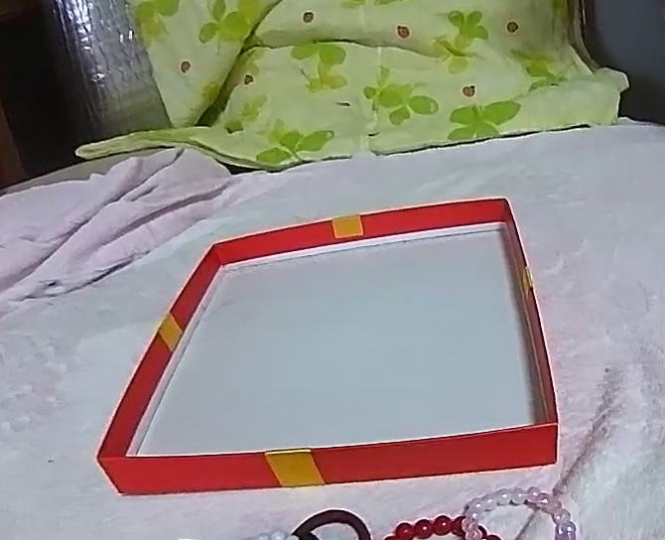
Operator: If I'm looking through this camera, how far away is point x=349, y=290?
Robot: Around 18.5 inches.
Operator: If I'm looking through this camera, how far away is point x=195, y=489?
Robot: 13.1 inches or so.
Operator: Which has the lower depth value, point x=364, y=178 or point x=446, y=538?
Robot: Point x=446, y=538 is nearer.
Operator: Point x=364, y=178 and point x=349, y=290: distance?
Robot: ~10.3 inches
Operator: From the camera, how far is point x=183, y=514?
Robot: Somewhere near 12.8 inches.
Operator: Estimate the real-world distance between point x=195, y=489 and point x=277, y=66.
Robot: ~30.8 inches
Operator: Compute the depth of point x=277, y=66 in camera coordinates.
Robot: The camera is 38.1 inches from point x=277, y=66.
